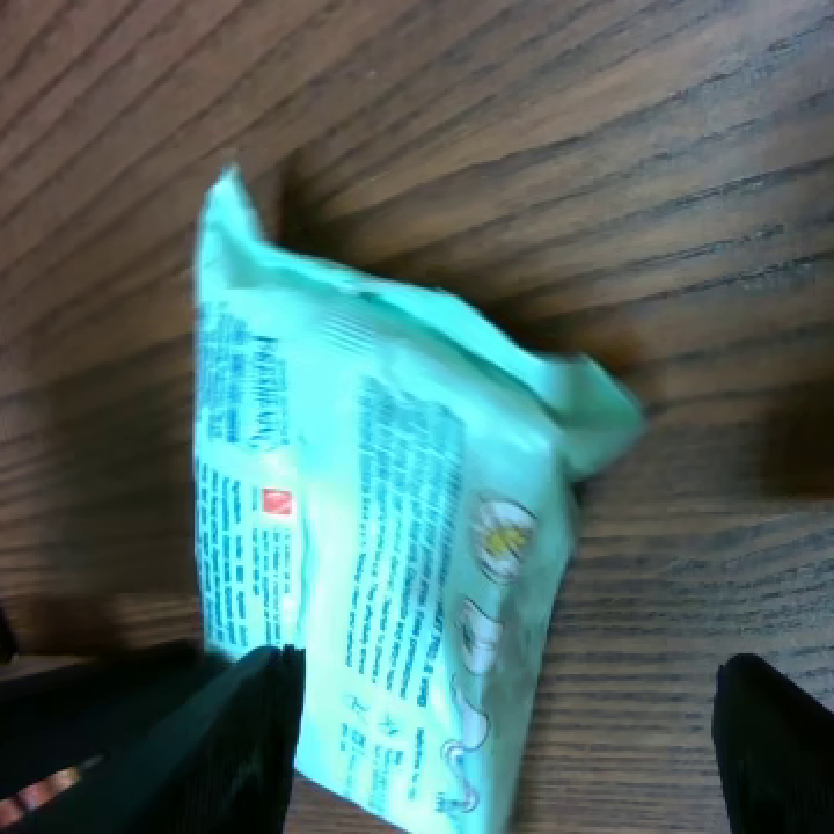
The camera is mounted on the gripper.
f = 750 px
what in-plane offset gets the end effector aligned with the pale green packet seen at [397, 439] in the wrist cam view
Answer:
Left: 1.7 cm, then up: 2.2 cm.
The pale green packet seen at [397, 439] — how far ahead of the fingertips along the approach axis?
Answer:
About 2.8 cm.
